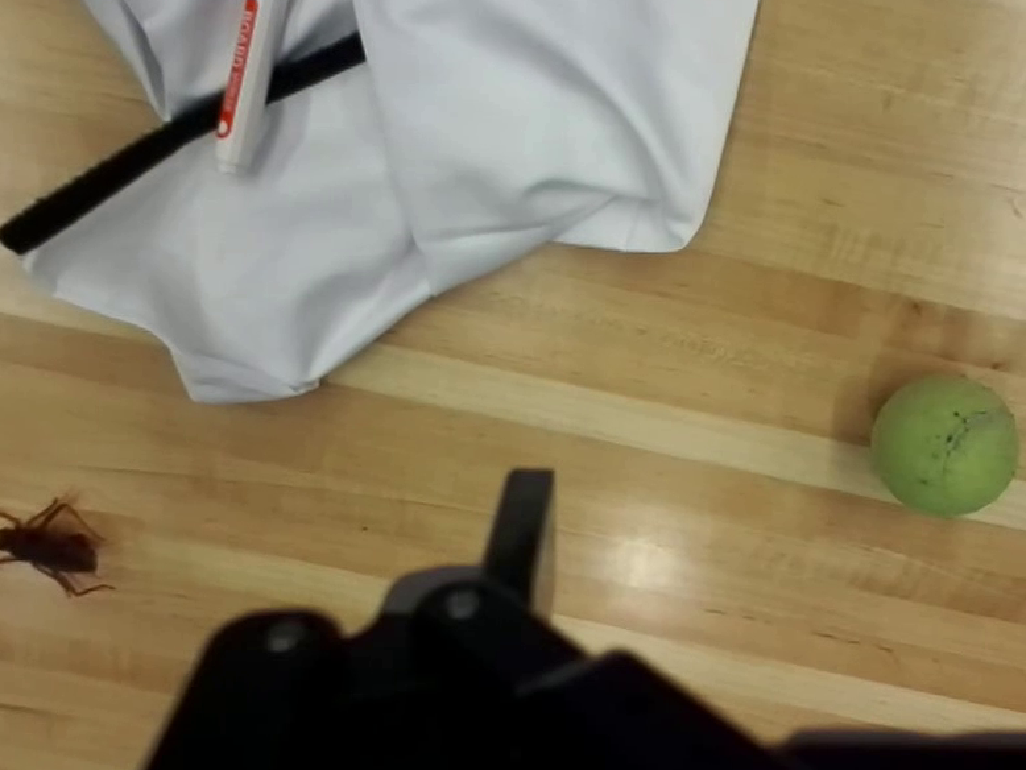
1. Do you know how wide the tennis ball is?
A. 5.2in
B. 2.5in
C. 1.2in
B
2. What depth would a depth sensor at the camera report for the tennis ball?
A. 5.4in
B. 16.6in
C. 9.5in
B
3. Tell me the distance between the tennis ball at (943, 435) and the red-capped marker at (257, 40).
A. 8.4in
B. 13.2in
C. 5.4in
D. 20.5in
B
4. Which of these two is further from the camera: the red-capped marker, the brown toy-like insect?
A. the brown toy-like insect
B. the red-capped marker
A
